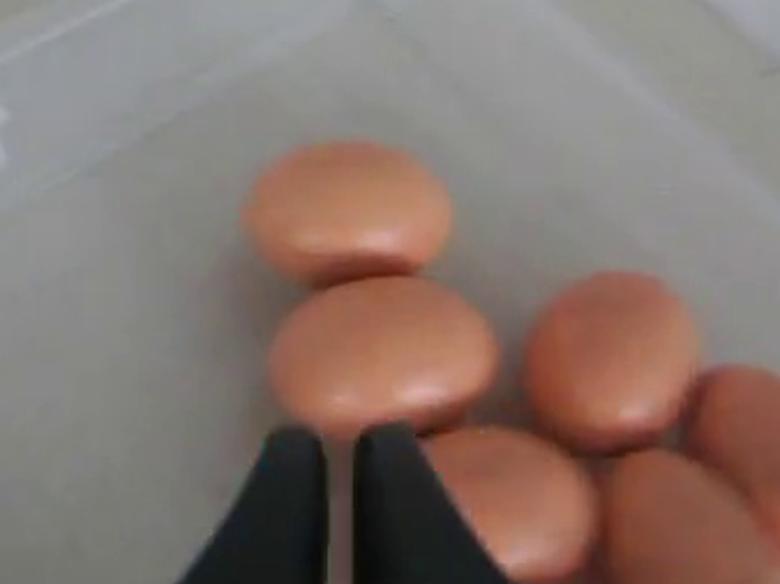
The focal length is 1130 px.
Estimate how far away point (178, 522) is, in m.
0.278
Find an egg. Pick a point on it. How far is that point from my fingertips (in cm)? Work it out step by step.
Where the fingertips would meet: at (351, 501), depth ~ 12.0 cm
Egg: at (381, 349), depth ~ 26.3 cm
Ahead = object depth - fingertip depth = 26.3 - 12.0 = 14.3 cm
Right of the fingertips ~ 0.6 cm
Down from the fingertips ~ 0.3 cm
Straight-line distance = sqrt(ahead**2 + right**2 + down**2) = sqrt(14.3**2 + 0.6**2 + 0.3**2) = 14.3 cm
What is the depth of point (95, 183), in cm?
32.9
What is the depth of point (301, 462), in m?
0.106
